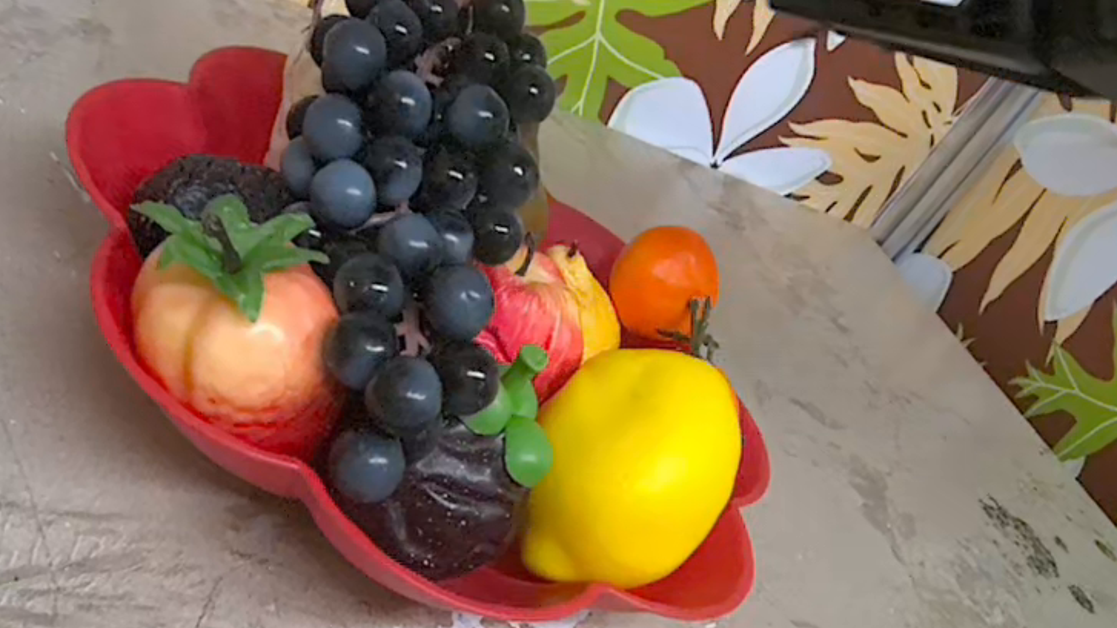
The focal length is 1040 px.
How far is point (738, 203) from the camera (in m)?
0.757
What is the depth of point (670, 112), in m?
0.782
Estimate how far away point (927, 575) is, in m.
0.510
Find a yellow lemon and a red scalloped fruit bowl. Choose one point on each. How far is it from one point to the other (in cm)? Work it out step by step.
Yellow lemon: at (643, 419), depth ≈ 31.1 cm
Red scalloped fruit bowl: at (140, 120), depth ≈ 32.6 cm
Offset across the image ≈ 18.0 cm
Depth offset = 32.6 - 31.1 = 1.5 cm
Straight-line distance = √(offset across the image² + depth offset²) = √(18.0² + 1.5²) = 18.1 cm
